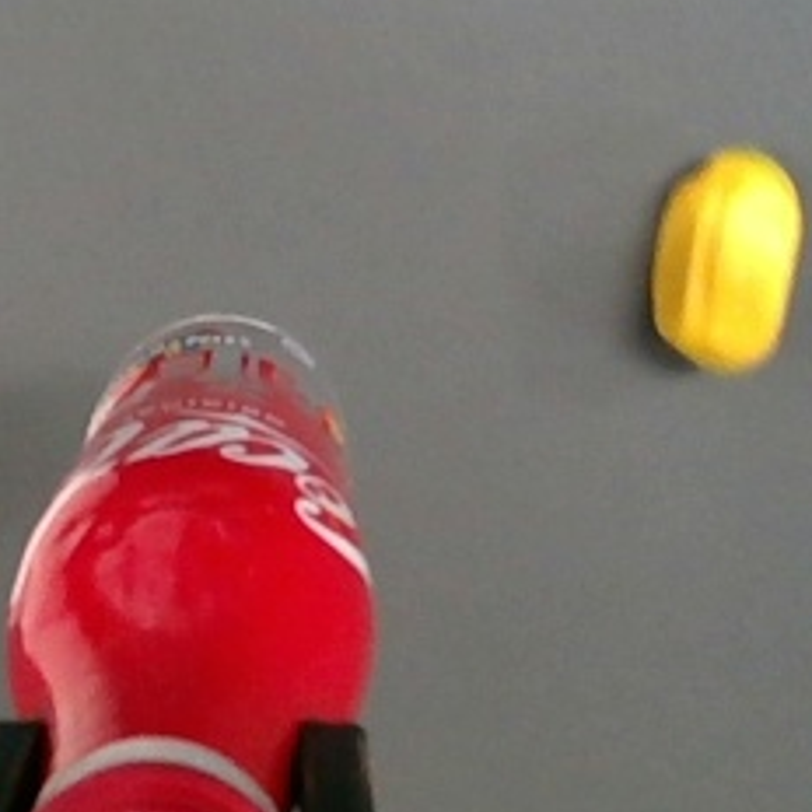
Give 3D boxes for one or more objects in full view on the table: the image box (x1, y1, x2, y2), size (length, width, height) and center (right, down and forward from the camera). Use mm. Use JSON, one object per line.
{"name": "yellow plastic object", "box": [651, 147, 802, 371], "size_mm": [80, 43, 46], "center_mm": [115, -59, 525]}

